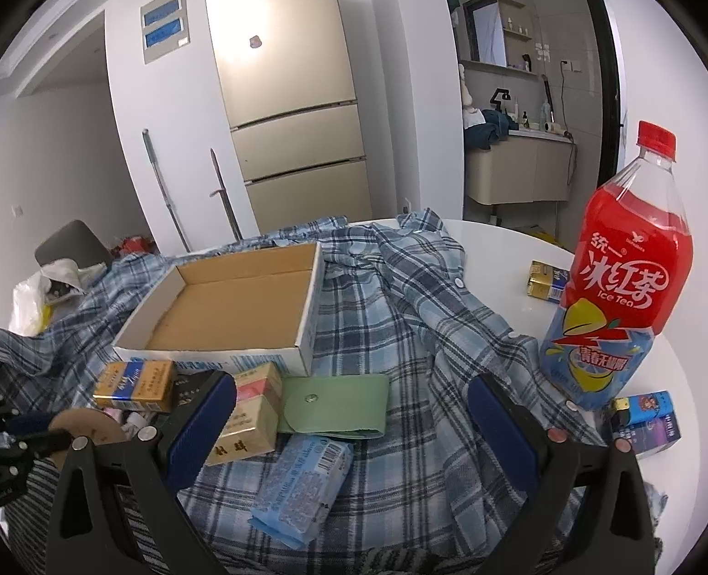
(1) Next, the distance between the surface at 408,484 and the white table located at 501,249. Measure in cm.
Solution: 34.4 cm
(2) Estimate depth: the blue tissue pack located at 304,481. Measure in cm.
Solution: 13.8 cm
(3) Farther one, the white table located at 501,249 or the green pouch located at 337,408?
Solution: The white table
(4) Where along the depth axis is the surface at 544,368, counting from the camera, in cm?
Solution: 19.1 cm
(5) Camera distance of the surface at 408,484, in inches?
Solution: 5.9 in
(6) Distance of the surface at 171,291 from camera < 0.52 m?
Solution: Yes
